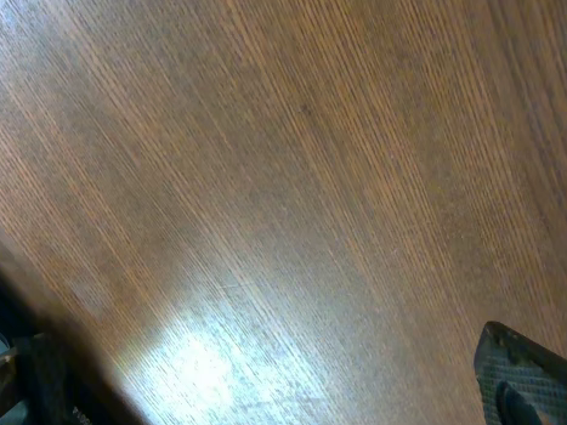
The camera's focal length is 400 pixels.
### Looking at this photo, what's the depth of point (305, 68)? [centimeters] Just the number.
20.1

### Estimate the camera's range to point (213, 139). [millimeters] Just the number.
214

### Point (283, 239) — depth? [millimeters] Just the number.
236

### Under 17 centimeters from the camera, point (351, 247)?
no

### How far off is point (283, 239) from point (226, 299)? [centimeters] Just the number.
5.6

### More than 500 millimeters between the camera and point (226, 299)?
no

